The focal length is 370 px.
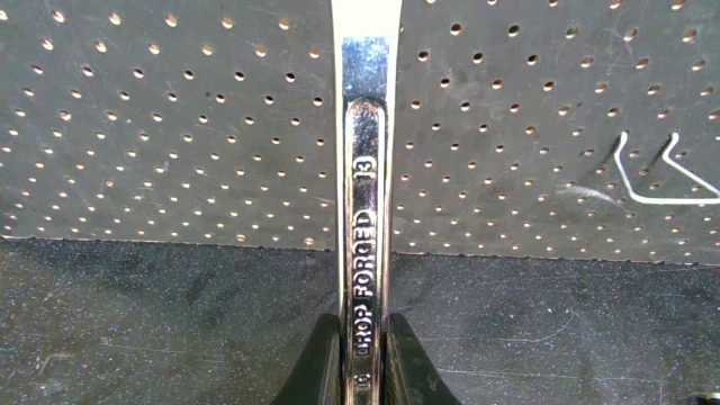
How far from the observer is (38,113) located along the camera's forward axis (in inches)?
8.11

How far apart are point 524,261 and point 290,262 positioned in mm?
182

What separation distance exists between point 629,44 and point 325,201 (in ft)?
0.594

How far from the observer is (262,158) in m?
0.223

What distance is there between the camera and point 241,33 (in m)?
0.169

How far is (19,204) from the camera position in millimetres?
264

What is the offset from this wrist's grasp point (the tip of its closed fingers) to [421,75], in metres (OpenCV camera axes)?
(0.034, -0.099, 0.084)

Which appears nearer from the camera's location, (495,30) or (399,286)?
(495,30)

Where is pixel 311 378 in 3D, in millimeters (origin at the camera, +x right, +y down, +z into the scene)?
(-8, 33, 69)

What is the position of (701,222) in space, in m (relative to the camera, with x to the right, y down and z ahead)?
(0.237, 0.013, 0.245)

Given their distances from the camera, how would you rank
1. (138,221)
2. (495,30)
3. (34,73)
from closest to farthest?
(495,30)
(34,73)
(138,221)

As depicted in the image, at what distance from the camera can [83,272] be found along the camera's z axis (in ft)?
0.902

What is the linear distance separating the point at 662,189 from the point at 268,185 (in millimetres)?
249

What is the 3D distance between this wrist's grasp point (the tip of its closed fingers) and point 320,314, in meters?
0.167

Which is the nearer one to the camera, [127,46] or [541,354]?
[127,46]

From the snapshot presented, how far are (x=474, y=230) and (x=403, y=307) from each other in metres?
0.075

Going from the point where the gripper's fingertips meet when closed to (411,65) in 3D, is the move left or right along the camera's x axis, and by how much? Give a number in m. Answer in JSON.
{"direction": "right", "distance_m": 0.028}

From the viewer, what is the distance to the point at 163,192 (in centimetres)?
24.9

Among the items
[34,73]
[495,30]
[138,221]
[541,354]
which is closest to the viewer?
[495,30]

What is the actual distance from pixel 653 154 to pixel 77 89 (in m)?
0.323

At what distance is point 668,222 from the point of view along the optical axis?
247mm

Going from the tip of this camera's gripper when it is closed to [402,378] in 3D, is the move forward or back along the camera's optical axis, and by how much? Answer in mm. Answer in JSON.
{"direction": "back", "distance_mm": 29}

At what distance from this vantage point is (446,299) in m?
0.264

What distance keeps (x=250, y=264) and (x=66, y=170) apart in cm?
13.6

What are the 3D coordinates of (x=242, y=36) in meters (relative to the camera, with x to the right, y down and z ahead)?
(-0.051, -0.078, 0.170)

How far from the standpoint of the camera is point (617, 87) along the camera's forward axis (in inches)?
7.06
